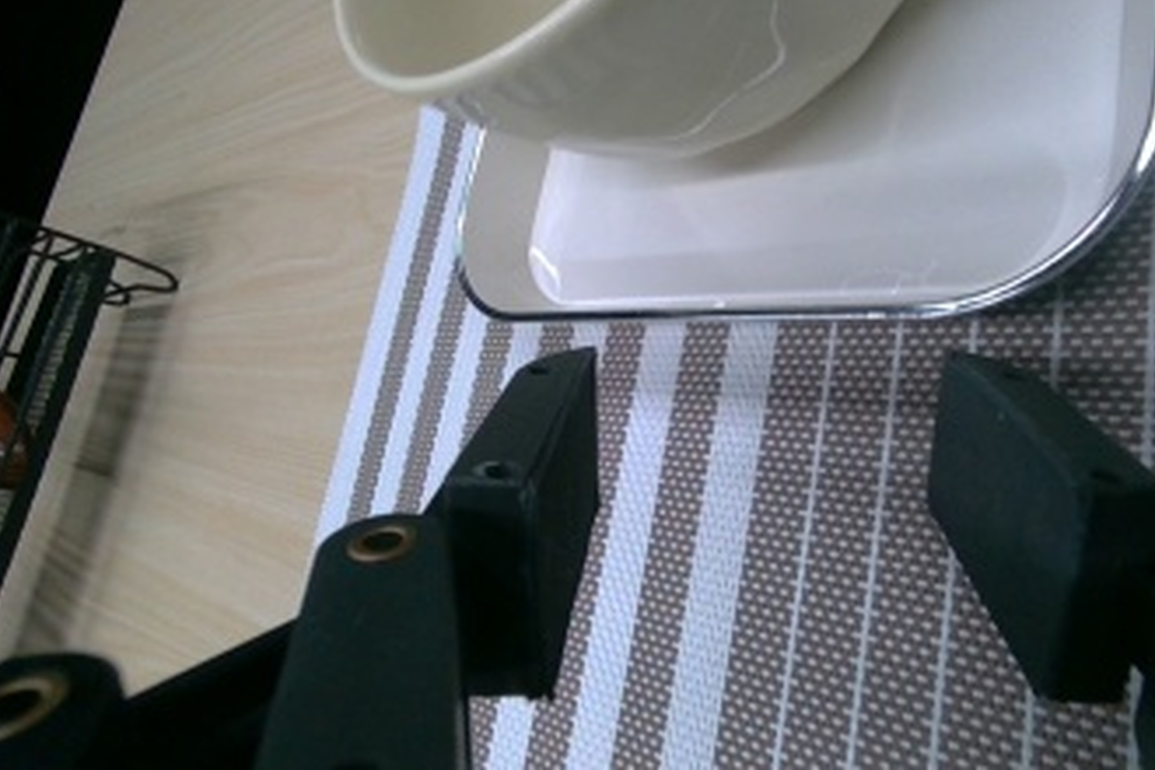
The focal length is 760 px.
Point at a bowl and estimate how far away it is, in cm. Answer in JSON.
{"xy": [596, 43], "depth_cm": 10.0}
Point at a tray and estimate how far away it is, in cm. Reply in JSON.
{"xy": [936, 183], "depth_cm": 13.4}
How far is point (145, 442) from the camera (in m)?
0.328
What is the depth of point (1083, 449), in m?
0.071
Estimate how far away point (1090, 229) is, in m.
0.101
